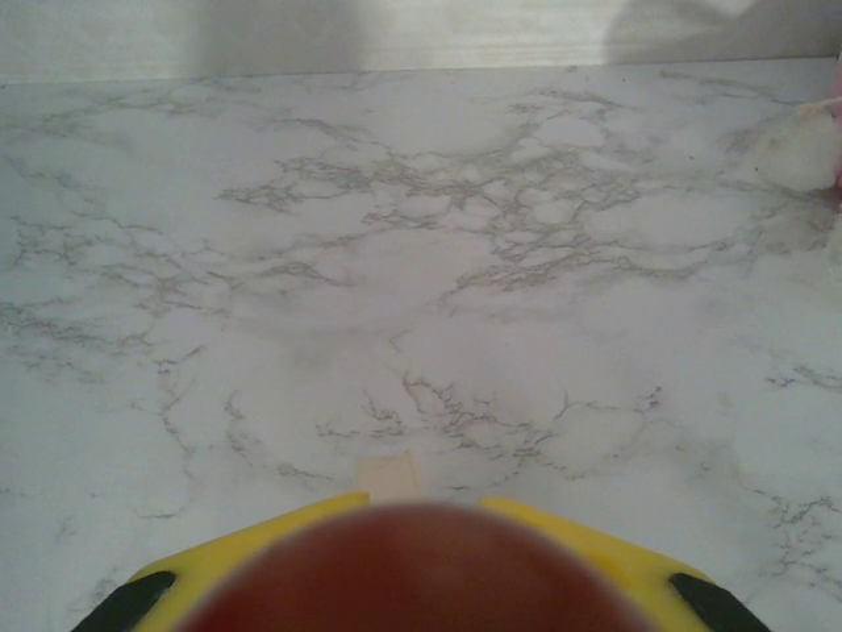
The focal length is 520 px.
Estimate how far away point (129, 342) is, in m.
0.321
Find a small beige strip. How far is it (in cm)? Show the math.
Location: (387, 477)
Opposite edges: (355, 482), (415, 474)
Size in pixels = √((415 − 355)² + (482 − 474)²) = 61 px
Real size ≈ 3.1 cm
Distance from the camera = focal length × real size ÷ size in pixels = 520 × 3.1 ÷ 61 = 26.4 cm
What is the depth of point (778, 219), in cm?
37.0
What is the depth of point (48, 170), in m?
0.418
